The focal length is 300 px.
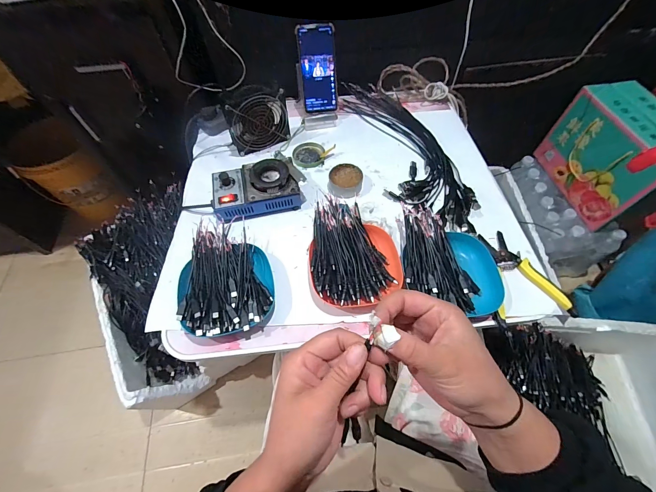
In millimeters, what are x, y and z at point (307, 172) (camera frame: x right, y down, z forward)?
(-41, -148, 597)

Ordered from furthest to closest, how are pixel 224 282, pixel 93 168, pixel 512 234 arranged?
pixel 93 168 > pixel 512 234 > pixel 224 282

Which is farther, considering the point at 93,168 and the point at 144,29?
the point at 93,168

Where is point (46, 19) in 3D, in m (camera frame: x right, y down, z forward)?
(-0.491, -0.394, 0.519)

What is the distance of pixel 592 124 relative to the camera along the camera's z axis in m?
0.78

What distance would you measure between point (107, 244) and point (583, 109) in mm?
1322

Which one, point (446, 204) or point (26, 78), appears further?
point (26, 78)

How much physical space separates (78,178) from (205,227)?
35.28 inches

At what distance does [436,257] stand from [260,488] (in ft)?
1.16

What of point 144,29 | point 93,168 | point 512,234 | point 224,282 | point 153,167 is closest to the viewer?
point 224,282

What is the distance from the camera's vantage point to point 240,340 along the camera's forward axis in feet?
1.40

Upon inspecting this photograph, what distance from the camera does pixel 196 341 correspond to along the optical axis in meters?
0.43

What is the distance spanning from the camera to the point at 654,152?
15.79 inches

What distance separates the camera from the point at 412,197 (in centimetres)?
54.7

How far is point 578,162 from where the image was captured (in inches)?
32.95

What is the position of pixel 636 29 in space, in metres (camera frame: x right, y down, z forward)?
(0.715, -0.503, 0.691)

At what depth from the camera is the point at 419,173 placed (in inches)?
23.14

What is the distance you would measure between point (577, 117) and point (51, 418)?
5.561 feet

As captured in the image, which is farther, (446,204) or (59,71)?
(59,71)

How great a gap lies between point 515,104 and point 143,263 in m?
1.19

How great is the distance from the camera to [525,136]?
0.97 meters

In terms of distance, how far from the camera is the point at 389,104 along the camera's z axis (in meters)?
0.69

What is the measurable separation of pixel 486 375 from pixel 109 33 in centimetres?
79.5
